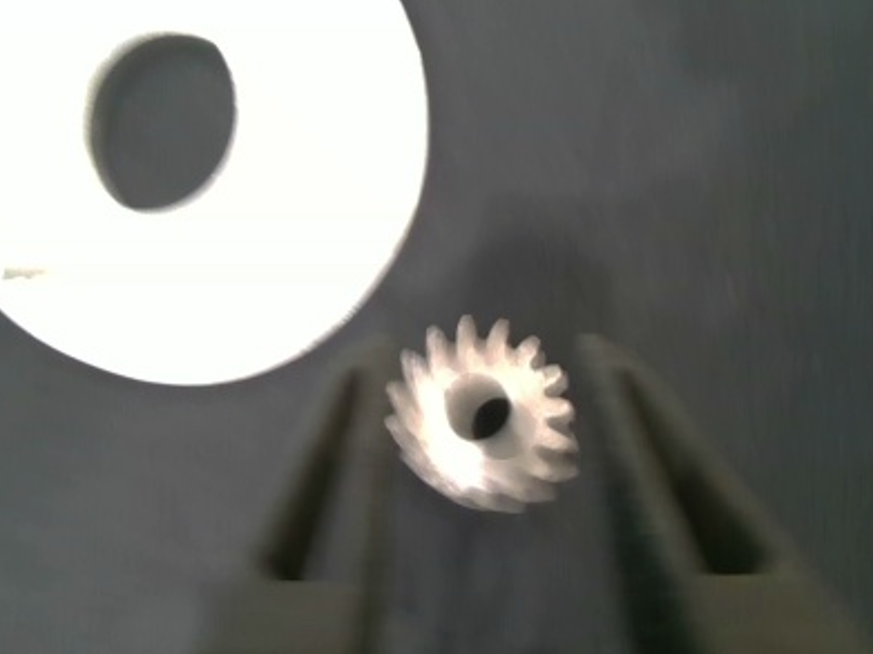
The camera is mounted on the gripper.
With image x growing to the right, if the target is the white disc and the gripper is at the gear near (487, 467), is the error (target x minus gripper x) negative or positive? negative
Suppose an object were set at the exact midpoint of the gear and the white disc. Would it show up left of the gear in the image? yes
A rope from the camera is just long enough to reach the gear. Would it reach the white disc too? no
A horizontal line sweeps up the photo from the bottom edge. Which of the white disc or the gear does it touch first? the gear
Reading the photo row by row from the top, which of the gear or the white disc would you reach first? the white disc
